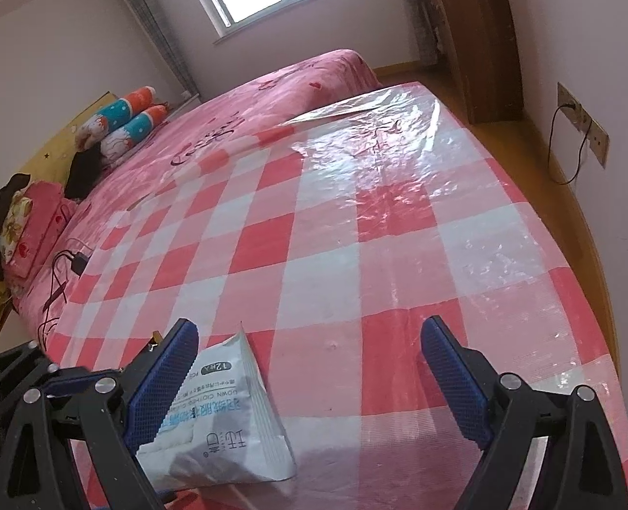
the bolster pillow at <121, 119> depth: 1663 mm.
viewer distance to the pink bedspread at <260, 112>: 870 mm.
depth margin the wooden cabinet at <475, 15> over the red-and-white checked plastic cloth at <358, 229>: 596 mm.
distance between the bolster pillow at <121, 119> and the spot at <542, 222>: 2345 mm.
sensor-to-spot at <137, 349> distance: 227 mm.
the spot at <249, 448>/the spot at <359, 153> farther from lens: The spot at <359, 153>.
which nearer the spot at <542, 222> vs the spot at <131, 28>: The spot at <542, 222>.
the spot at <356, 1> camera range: 1672 mm.
